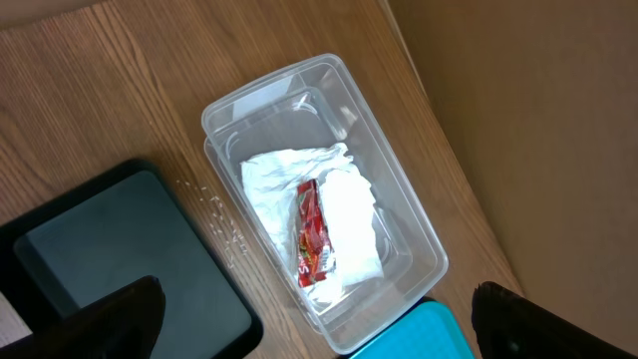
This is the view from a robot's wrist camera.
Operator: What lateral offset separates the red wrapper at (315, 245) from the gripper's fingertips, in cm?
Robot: 0.7 centimetres to the left
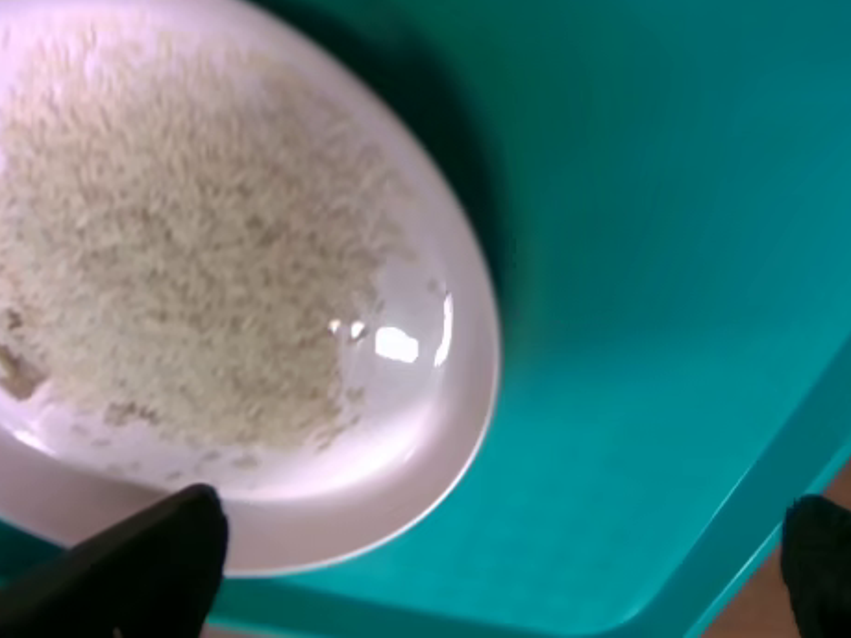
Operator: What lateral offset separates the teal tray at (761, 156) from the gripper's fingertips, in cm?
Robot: 6.7 centimetres to the right
